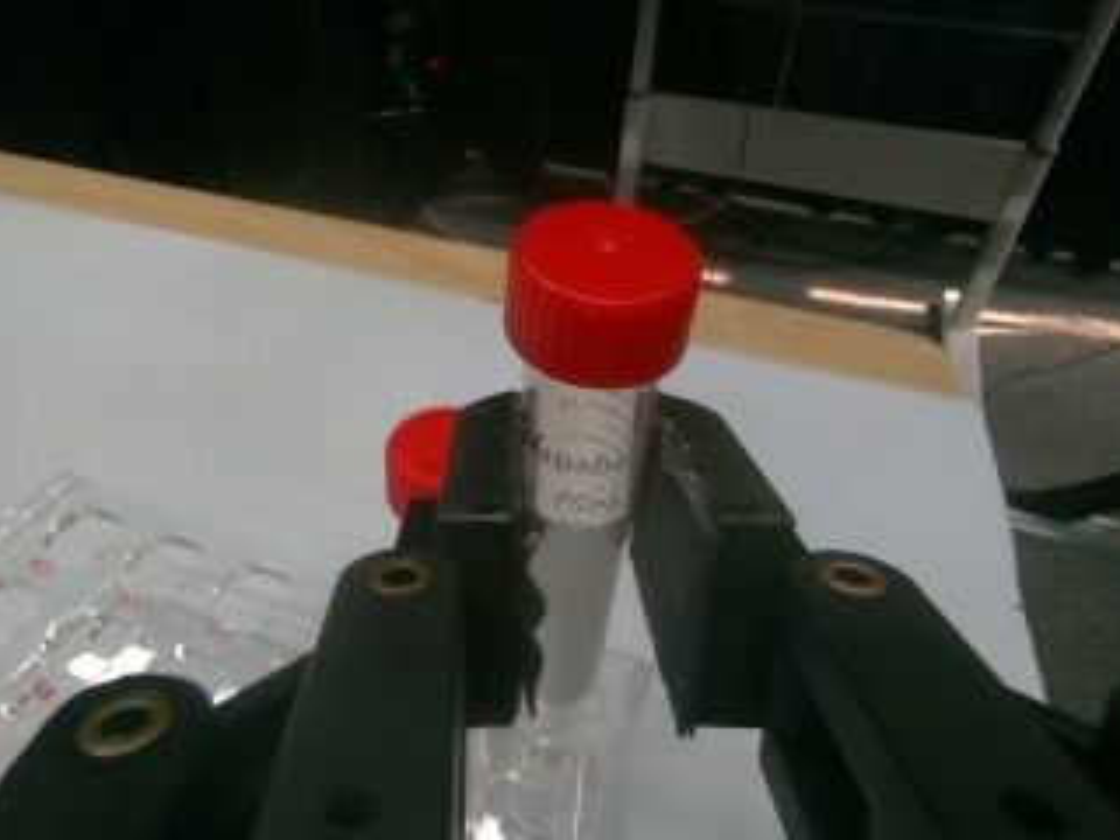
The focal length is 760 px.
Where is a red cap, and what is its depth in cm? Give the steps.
Location: (603, 260)
Endpoints: (509, 295), (694, 295)
Size in pixels = 694 - 509 = 185 px
Physical size ≈ 1.8 cm
Distance from the camera = focal length · physical size / size in pixels = 760 · 1.8 / 185 = 7.4 cm
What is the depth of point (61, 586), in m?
0.170
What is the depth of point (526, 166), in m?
1.741
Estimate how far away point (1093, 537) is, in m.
1.134
